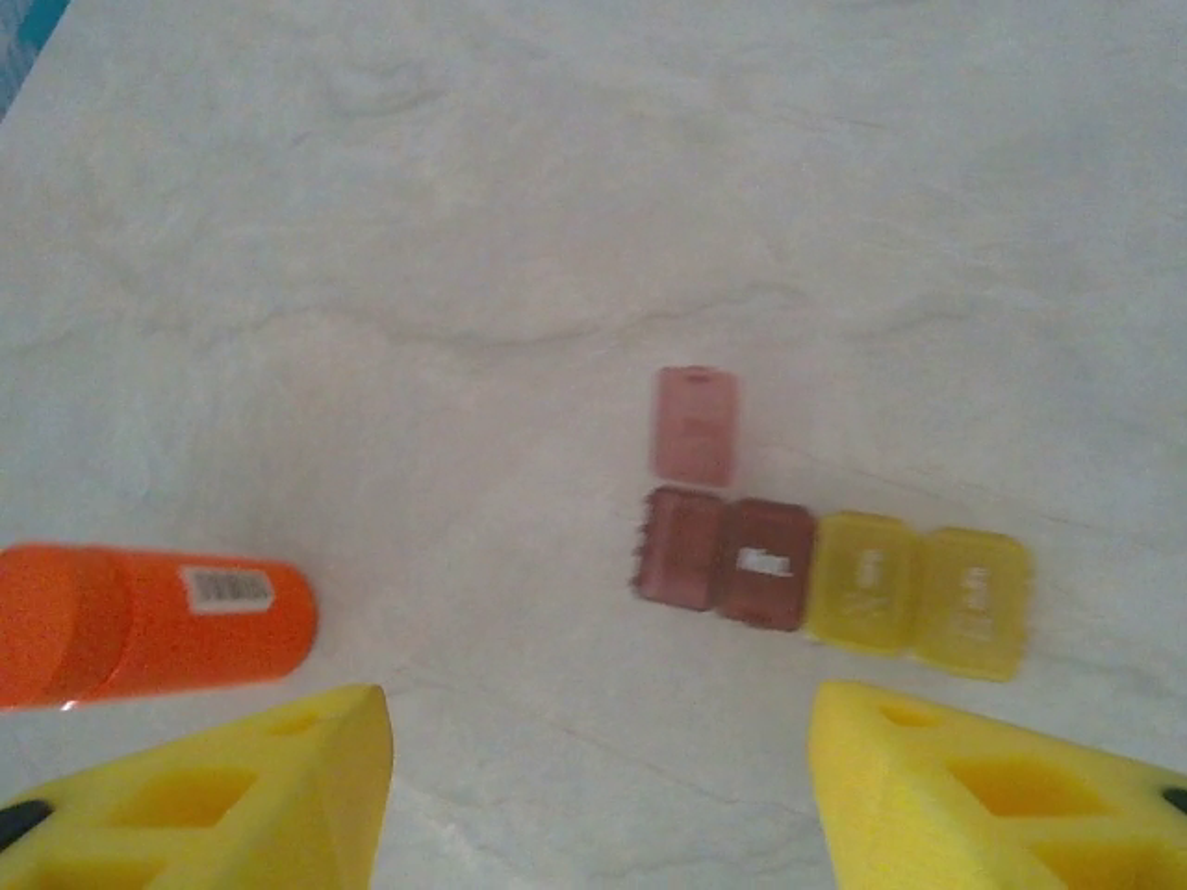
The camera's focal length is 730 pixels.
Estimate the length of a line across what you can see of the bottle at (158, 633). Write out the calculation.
Physical span ≈ 4.7 cm
Opposite edges: (158, 553), (158, 692)
Apparent span = 692 - 553 = 139 px
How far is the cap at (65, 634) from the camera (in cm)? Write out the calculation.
Physical span ≈ 4.6 cm
Opposite edges: (65, 547), (65, 701)
Apparent span = 701 - 547 = 154 px
Distance = focal length * physical span / apparent span = 730 * 4.6 / 154 = 21.8 cm
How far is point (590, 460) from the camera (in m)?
0.28
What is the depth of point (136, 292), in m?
0.40
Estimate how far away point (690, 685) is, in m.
0.25
